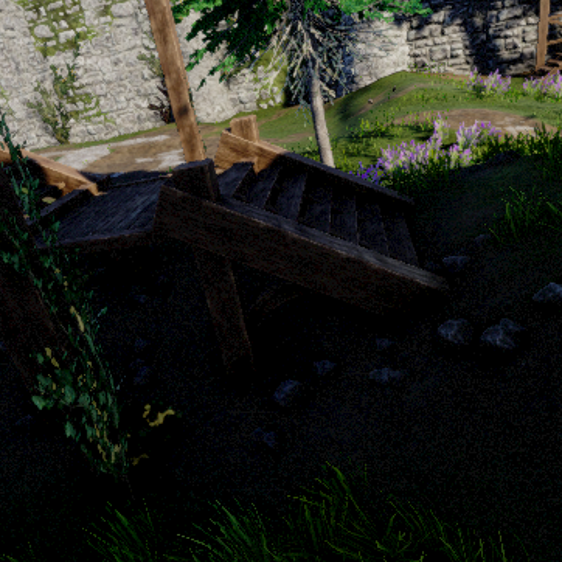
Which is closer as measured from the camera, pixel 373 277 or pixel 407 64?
pixel 373 277

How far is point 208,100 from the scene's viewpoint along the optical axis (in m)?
29.5

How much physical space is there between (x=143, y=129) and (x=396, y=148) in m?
21.7

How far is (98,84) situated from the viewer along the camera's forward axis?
30742 millimetres

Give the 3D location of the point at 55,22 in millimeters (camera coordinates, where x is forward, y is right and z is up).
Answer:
(29519, -13171, 14759)

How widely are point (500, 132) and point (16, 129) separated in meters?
29.9

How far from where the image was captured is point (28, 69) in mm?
30727

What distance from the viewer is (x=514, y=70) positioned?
989 inches

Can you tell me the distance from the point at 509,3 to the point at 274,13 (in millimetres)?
18466

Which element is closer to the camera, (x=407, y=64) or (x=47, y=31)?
(x=407, y=64)

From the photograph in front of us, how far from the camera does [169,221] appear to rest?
521cm

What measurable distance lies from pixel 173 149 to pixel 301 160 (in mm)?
18477

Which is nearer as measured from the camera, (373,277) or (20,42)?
(373,277)

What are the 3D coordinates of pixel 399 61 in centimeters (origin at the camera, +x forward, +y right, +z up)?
(2581, 560, 1047)

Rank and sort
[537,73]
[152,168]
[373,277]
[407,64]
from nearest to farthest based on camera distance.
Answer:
[373,277]
[152,168]
[537,73]
[407,64]

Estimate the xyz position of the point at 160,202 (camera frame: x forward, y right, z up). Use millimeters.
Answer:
(5133, -1255, 784)

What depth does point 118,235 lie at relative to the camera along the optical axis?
559 centimetres

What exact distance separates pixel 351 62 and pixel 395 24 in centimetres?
246

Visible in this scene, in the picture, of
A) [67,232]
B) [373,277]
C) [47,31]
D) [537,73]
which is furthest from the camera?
[47,31]

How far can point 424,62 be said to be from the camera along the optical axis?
2589cm

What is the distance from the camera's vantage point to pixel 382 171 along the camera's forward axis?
13.0m

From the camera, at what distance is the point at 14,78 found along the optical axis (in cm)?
3102

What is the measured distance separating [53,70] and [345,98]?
17.8 meters
